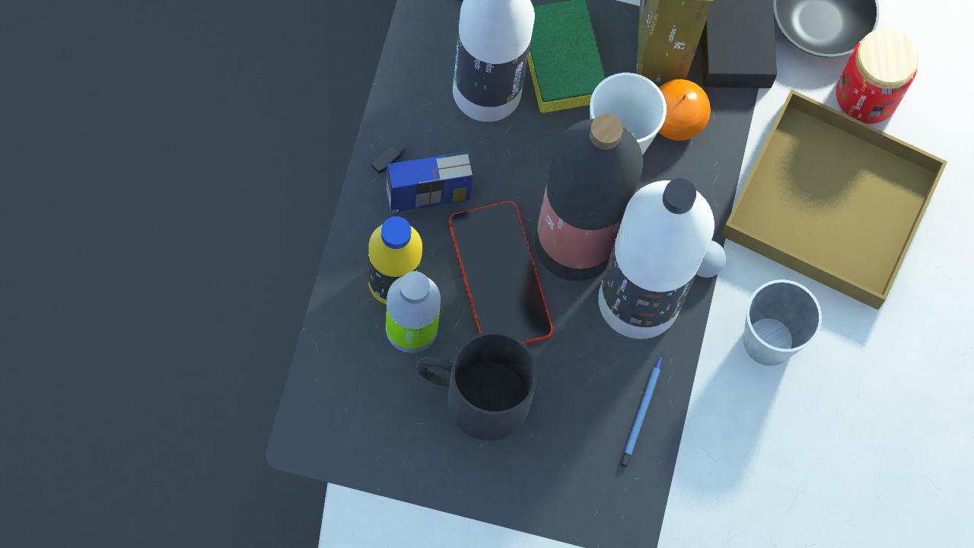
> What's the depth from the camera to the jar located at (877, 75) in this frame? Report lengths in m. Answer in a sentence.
Along the camera's viewing axis, the jar located at (877, 75) is 2.26 metres out.
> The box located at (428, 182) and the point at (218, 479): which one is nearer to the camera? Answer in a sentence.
Of the point at (218, 479) and the box located at (428, 182), the one nearer the lens is the box located at (428, 182).
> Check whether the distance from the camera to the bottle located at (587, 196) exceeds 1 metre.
Yes
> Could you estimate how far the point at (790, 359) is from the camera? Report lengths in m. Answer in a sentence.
Along the camera's viewing axis, the point at (790, 359) is 2.26 metres out.
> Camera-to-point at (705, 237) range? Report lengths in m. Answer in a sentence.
The point at (705, 237) lies at roughly 2.03 metres from the camera.
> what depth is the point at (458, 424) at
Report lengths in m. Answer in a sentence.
The distance from the camera to the point at (458, 424) is 2.20 metres.
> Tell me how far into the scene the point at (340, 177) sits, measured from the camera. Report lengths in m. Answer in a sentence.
The depth at the point at (340, 177) is 3.02 metres.
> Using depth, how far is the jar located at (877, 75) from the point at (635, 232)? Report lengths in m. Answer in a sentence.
A straight line from the jar located at (877, 75) to the point at (635, 232) would be 0.39 metres long.
